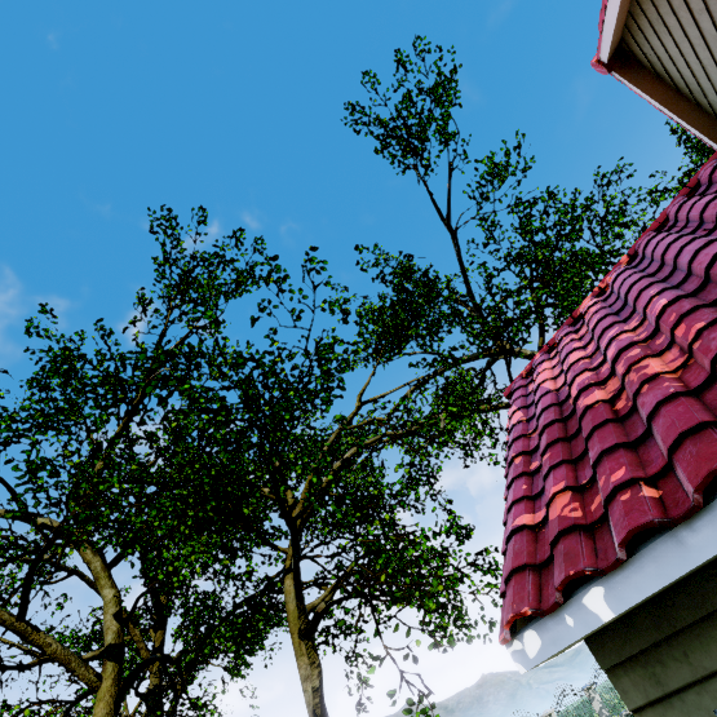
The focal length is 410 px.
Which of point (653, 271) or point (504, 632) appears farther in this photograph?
point (653, 271)

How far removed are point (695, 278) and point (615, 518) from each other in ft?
8.69

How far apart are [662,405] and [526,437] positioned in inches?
87.4

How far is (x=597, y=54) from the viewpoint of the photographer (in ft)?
22.4

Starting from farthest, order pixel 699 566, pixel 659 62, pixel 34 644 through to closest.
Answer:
pixel 34 644, pixel 659 62, pixel 699 566

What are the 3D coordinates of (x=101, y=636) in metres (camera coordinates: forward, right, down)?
(18.37, -11.46, 12.48)

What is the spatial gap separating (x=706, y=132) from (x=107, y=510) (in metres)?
13.9

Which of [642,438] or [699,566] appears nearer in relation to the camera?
[699,566]

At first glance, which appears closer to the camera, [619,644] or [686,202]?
[619,644]

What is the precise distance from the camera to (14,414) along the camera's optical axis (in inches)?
507

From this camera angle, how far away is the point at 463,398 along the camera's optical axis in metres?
19.4

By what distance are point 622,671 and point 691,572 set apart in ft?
3.04

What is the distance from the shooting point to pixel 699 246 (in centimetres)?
398

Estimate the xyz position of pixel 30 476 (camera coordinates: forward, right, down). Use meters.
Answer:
(8.95, -7.00, 2.54)

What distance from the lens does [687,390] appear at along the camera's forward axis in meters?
2.87

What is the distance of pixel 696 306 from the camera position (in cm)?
339

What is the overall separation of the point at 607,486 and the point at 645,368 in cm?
122

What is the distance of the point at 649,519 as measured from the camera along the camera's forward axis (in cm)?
236

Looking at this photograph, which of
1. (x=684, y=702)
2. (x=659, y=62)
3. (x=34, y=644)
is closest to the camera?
(x=684, y=702)

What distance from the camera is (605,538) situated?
2.73 metres

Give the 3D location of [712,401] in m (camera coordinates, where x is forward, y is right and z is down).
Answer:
(2.64, 2.32, 0.29)

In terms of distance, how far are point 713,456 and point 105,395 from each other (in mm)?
14789

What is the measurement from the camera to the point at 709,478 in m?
2.17
